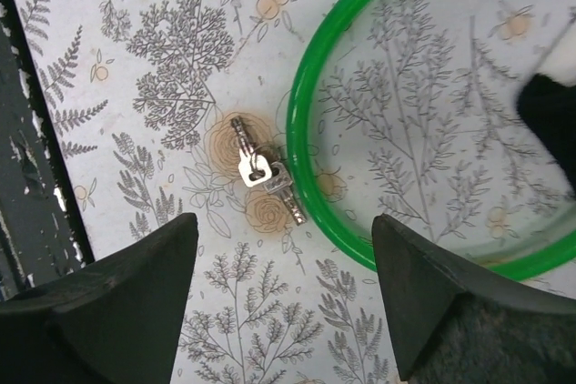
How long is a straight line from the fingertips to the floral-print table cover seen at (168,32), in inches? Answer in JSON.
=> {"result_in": 5.4}
